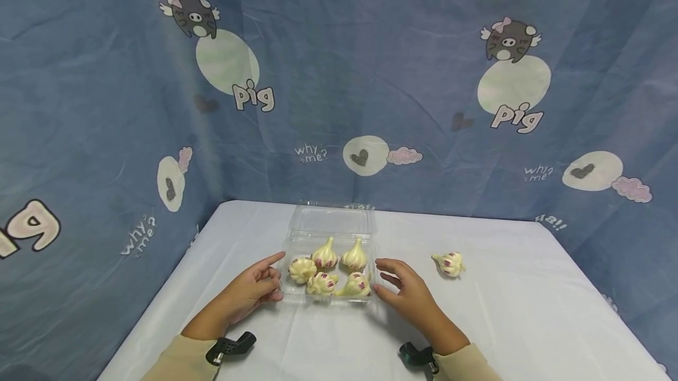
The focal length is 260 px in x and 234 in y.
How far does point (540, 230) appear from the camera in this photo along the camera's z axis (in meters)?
0.759

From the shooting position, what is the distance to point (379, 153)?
0.670 metres

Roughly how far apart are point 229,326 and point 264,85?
1.794 feet

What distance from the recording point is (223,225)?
0.703 meters

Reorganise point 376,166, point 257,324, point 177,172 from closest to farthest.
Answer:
point 257,324, point 177,172, point 376,166

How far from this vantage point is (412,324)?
44.4 centimetres

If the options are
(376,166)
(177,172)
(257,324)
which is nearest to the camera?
(257,324)

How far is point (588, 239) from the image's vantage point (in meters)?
0.710

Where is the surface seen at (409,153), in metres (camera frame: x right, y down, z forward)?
(0.165, -0.109, 0.679)

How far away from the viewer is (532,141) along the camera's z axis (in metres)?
0.627

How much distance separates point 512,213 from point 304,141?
2.192 feet

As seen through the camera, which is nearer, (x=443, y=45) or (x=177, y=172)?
(x=443, y=45)

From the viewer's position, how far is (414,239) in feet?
2.291

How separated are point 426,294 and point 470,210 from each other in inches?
16.52

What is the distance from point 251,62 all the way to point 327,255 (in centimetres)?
49.3

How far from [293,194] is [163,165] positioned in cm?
33.1

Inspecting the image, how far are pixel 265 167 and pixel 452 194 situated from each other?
1.780ft

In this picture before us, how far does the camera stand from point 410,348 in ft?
1.492

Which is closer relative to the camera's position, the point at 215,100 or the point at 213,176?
the point at 215,100

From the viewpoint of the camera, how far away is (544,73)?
0.508m

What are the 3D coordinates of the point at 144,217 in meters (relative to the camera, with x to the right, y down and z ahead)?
(-0.344, 0.052, 0.435)

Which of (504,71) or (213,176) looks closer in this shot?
(504,71)

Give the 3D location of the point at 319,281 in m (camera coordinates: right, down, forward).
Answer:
(-0.057, 0.206, 0.521)
